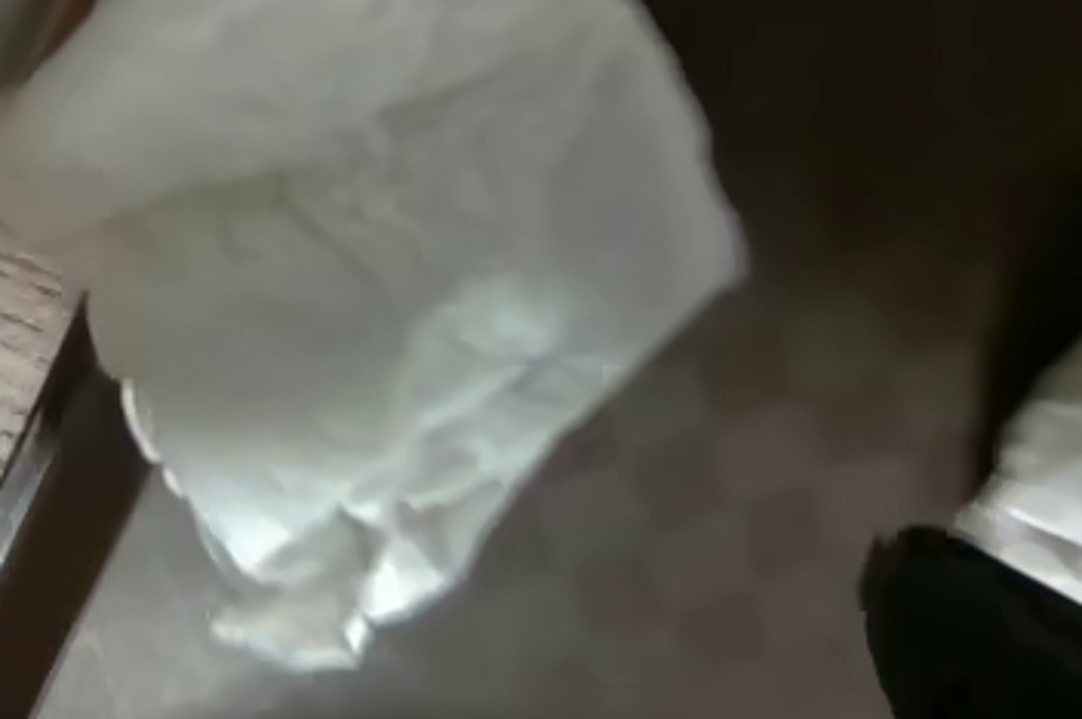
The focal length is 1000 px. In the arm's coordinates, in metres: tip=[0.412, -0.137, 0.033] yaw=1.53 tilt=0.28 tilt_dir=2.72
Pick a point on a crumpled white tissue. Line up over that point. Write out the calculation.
Crumpled white tissue: pixel (379, 201)
Where the gripper would land: (395, 548)
Offset right in the image ~ -0.001 m
Offset up in the image ~ 0.036 m
Image right, in the arm's axes = (cos(yaw), sin(yaw)) = (cos(1.53), sin(1.53)) = (0.041, 0.999)
Image up, in the arm's axes = (-sin(yaw), cos(yaw)) = (-0.999, 0.041)
Move = offset right * image right + offset up * image up = -0.001 * (0.041, 0.999) + 0.036 * (-0.999, 0.041) = (-0.036, 0.000) m
New position = tip + move = (0.412, -0.137) + (-0.036, 0.000) = (0.376, -0.137) m
Distance to move = sqrt((-0.036)**2 + 0.000**2) = 0.036 m
Lined up before moving (within 0.02 m)? 0.036 >= 0.02, so no
